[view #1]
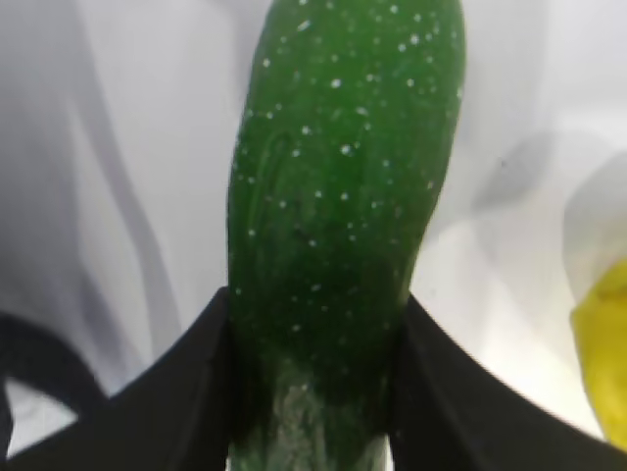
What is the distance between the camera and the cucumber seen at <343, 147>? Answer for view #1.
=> around 7.4 centimetres
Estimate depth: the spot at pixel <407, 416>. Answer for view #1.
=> around 9.1 centimetres
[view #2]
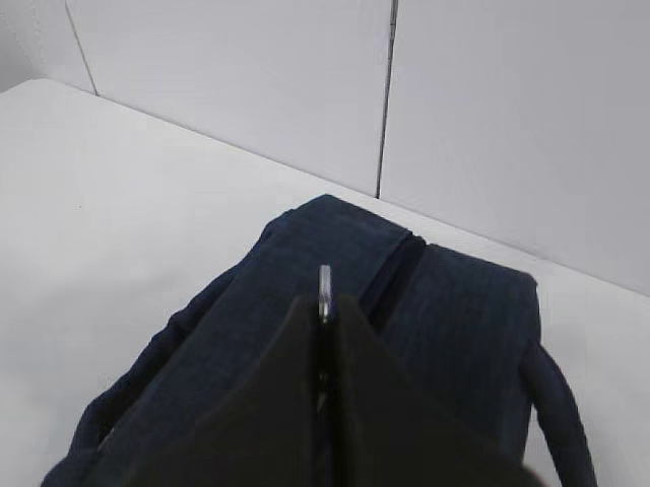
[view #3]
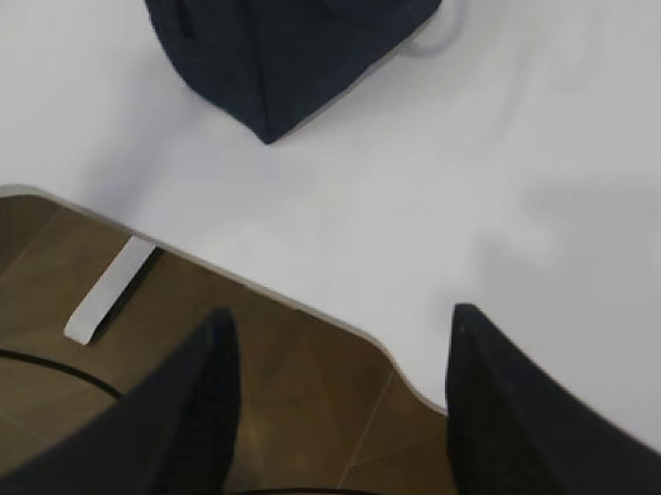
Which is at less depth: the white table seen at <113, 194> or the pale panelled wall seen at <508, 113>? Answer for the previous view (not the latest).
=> the pale panelled wall
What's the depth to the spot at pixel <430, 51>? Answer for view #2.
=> around 37.2 centimetres
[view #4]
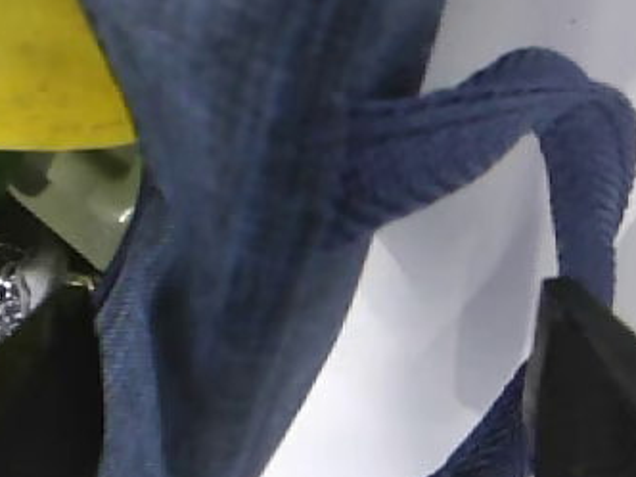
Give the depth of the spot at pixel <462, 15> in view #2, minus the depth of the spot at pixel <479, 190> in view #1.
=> 22.2 centimetres
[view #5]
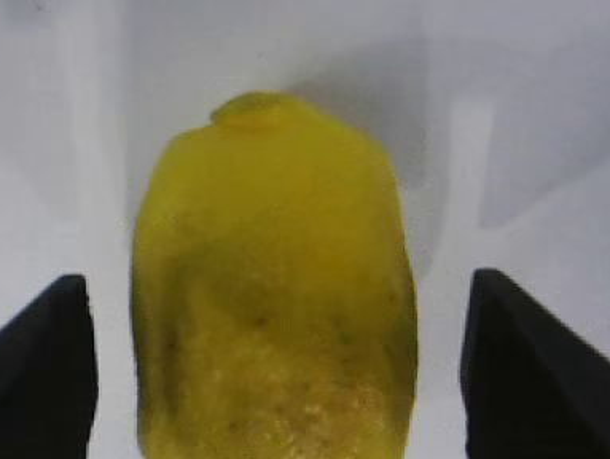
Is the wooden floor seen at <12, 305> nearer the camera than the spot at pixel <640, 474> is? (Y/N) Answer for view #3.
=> N
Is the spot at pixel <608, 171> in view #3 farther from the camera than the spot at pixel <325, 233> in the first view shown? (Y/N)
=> Y
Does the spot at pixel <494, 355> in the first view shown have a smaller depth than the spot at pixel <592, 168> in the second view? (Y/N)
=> Y
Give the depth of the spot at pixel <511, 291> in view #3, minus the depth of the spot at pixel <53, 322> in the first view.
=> 25.3 centimetres
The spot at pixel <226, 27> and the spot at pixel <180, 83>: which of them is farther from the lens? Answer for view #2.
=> the spot at pixel <180, 83>
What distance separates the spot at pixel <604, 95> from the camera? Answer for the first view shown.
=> around 10.7 centimetres
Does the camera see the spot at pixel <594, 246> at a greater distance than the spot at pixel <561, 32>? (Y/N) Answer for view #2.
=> Y
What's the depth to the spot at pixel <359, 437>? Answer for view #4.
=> around 25.5 centimetres
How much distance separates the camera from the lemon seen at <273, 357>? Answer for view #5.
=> around 10.0 centimetres
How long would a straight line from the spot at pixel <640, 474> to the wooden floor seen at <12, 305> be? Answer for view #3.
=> around 146.0 centimetres
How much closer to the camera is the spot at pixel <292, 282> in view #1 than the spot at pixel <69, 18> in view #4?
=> 5.3 centimetres
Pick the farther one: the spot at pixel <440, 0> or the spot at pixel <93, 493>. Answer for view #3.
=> the spot at pixel <440, 0>
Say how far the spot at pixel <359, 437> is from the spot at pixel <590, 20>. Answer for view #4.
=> around 12.3 centimetres
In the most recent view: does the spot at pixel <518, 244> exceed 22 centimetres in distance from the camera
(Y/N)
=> N
